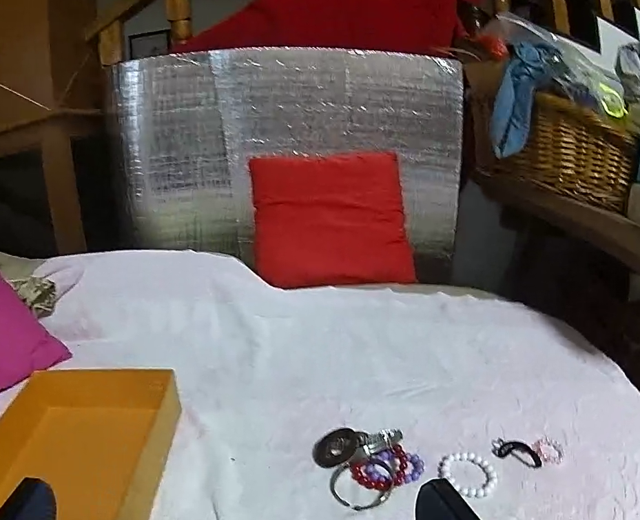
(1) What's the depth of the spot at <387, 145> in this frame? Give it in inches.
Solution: 46.0
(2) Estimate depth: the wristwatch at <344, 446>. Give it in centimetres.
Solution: 42.5
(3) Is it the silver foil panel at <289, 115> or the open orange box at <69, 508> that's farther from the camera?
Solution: silver foil panel
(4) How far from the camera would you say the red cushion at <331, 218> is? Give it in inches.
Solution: 41.7
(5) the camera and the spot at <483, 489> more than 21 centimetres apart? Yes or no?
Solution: Yes.
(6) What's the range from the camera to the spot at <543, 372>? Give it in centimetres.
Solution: 59.9
